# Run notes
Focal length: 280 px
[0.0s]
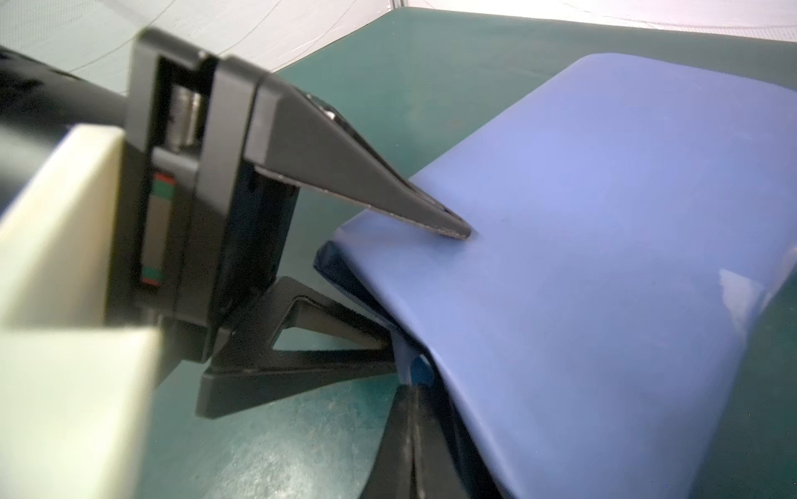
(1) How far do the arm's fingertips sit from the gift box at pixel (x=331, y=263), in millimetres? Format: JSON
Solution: {"answer_mm": 68}
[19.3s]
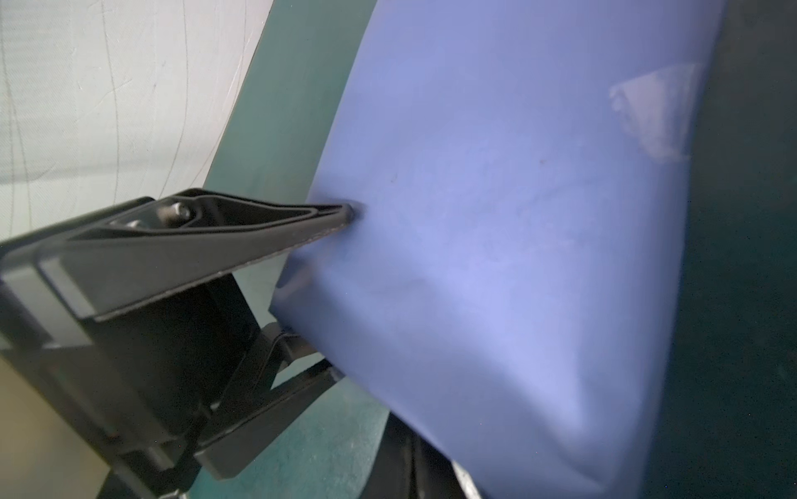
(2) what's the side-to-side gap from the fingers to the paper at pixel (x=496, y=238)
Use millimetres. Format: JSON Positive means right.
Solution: {"right_mm": 23}
